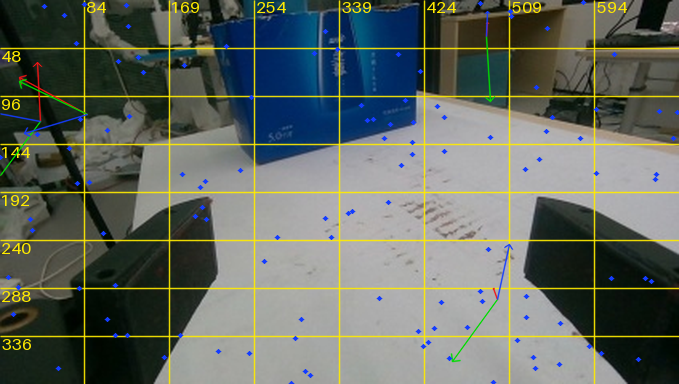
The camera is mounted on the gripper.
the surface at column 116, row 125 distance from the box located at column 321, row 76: 142 in
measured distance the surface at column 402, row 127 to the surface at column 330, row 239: 12 in
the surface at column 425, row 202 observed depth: 13 in
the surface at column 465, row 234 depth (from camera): 11 in
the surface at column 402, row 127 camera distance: 22 in
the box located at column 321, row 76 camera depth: 18 in
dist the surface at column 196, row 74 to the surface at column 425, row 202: 125 in
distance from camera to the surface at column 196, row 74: 119 in
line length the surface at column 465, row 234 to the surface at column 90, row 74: 162 in
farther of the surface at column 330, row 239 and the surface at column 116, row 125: The surface at column 116, row 125
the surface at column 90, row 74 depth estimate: 131 in
